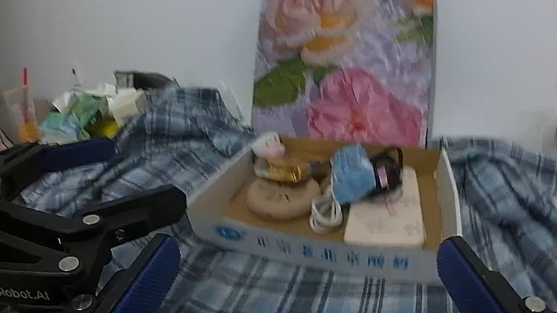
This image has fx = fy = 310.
Would a 20 mm slot accommodate the blue face mask @ (352, 169) widthwise? (yes/no) No.
which one closer to camera, the blue face mask @ (352, 169) or the small pink plush toy @ (267, 145)? The blue face mask.
